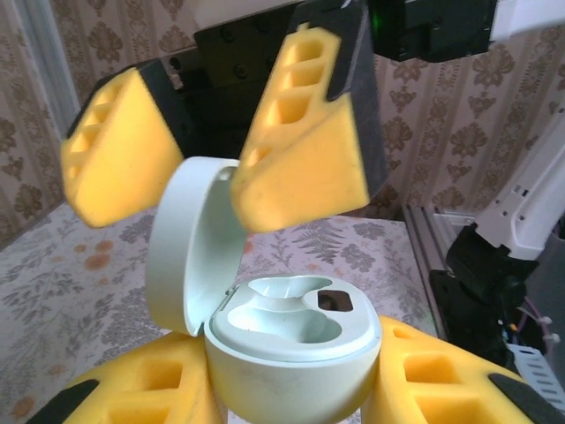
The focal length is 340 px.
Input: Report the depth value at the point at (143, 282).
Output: I'd estimate 0.530 metres.
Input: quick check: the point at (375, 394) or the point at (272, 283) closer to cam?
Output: The point at (375, 394) is closer.
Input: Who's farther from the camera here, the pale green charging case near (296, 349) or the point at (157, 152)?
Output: The point at (157, 152) is further.
